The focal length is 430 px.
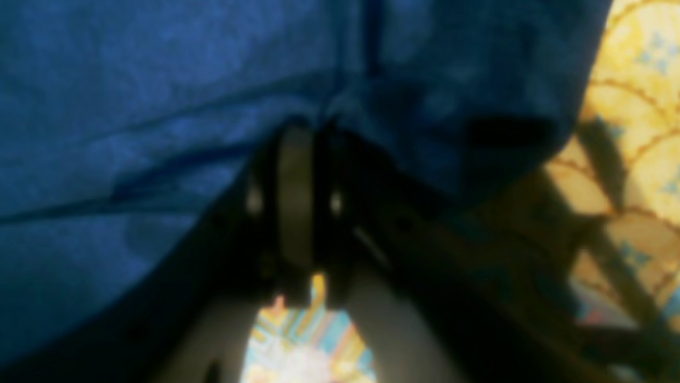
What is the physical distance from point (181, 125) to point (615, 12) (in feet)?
0.481

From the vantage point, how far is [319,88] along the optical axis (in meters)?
0.144

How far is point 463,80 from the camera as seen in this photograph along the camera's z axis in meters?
0.135

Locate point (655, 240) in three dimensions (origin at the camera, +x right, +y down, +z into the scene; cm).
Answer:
(10.1, 1.6, 14.5)

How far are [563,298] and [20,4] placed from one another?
0.238m

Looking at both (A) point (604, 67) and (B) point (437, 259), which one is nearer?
(B) point (437, 259)

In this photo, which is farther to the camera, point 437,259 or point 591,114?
point 591,114

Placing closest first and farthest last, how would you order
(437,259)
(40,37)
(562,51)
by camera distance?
(437,259) < (562,51) < (40,37)

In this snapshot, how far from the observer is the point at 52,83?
0.554ft

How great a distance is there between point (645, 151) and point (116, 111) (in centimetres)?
18.7

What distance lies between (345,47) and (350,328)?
3.99 inches

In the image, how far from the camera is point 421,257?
75 millimetres

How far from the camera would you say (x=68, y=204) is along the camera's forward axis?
0.160 m

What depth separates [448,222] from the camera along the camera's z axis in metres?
0.140

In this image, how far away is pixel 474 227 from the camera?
14.4cm

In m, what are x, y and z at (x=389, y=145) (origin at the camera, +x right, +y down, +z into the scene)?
(0.016, -0.015, 0.138)

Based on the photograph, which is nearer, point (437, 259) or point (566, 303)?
point (437, 259)

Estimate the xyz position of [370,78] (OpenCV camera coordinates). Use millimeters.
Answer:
(10, -37, 141)

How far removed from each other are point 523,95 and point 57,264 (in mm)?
181

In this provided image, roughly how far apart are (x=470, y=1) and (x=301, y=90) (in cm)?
6.0

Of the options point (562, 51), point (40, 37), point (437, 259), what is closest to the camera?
point (437, 259)

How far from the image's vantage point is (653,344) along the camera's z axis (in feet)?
0.485

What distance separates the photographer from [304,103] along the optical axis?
14.4cm
